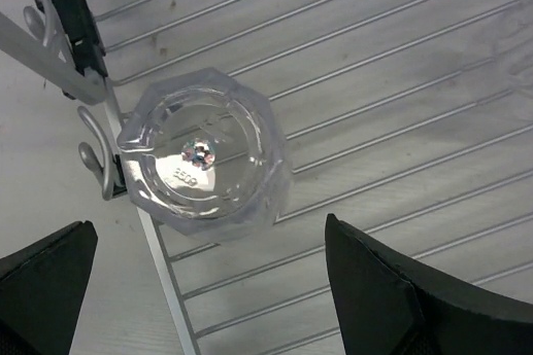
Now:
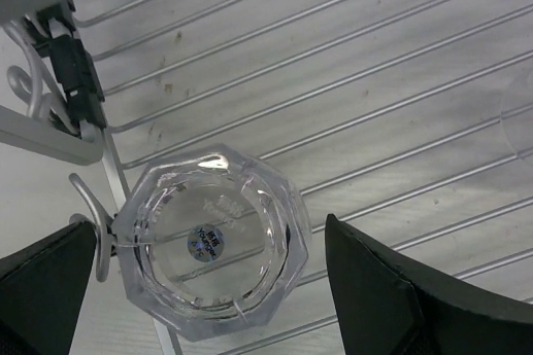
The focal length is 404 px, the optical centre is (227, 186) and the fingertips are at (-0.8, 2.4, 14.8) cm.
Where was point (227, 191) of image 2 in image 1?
[217, 109]
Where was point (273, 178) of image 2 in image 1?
[258, 98]
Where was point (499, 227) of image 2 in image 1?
[462, 171]
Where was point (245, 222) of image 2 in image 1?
[233, 138]
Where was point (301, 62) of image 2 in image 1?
[283, 22]
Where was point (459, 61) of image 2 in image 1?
[425, 20]
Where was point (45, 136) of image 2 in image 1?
[57, 66]
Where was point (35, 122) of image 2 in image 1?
[48, 53]
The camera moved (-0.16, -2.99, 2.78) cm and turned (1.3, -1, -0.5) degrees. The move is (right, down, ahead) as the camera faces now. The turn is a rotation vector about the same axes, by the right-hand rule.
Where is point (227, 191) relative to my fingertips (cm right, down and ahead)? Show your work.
Same point in image 1: (217, 109)
Lens distortion: small
With the camera's turn undone = (217, 109) rotated by (-1.3, 1, 0.5) degrees = (225, 118)
Shift in y = 118 − 191 = -73 px
Pixels from centre = 118 − 186 = -68 px
Depth = (focal length × move down − pixels from centre × move ahead) / shift = (404 × (-2.99) − (-68) × 2.78) / (-73) = (-1207.96 − (-189.04)) / (-73) = -1018.92 / (-73) = 14.0 cm
Right of the camera = (x − centre x) × depth / focal length = (227 − 227) × 14.0 / 404 = 0.0 cm
Down from the camera = (y − centre y) × depth / focal length = (191 − 186) × 14.0 / 404 = 0.2 cm
Offset = (right, down, depth) − fingertips = (0.0, 0.2, 14.0) − (-0.8, 2.4, 14.8) = (0.8, -2.2, -0.8) cm
Would closing now pinch that exact spot? no
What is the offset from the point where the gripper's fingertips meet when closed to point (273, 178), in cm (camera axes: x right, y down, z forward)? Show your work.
Same point in image 1: (258, 98)
Lens distortion: small
With the camera's turn undone = (258, 98) rotated by (-1.3, 1, 0.5) degrees = (266, 108)
Shift in y = 108 − 178 = -70 px
Pixels from centre = 108 − 186 = -78 px
Depth = (focal length × move down − pixels from centre × move ahead) / shift = (404 × (-2.99) − (-78) × 2.78) / (-70) = (-1207.96 − (-216.84)) / (-70) = -991.12 / (-70) = 14.2 cm
Right of the camera = (x − centre x) × depth / focal length = (273 − 227) × 14.2 / 404 = 1.6 cm
Down from the camera = (y − centre y) × depth / focal length = (178 − 186) × 14.2 / 404 = -0.3 cm
Offset = (right, down, depth) − fingertips = (1.6, -0.3, 14.2) − (-0.8, 2.4, 14.8) = (2.4, -2.7, -0.6) cm
Would closing now pinch that exact spot? no
